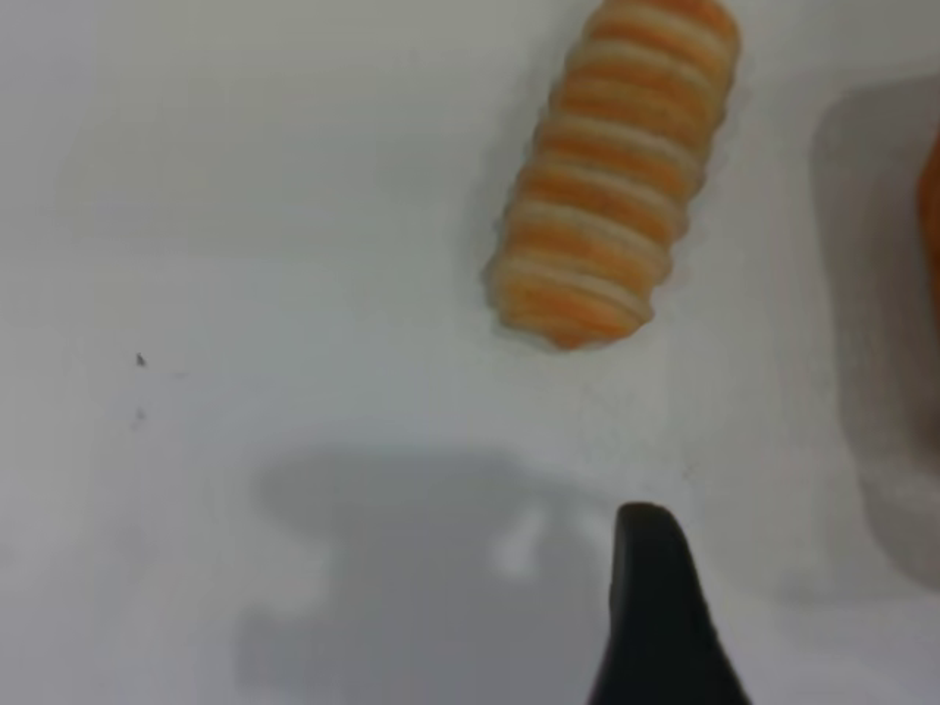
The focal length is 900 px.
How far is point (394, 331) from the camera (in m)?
0.321
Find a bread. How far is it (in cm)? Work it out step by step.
Pixel: (611, 176)
Edge pixels: (536, 134), (692, 195)
Size in the image = sqrt((692 - 536)^2 + (195 - 134)^2) = 168 px
True size: about 5.5 cm
Distance = focal length * true size / size in the image = 900 * 5.5 / 168 = 29.5 cm
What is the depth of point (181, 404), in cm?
31.2
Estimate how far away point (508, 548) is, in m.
0.303
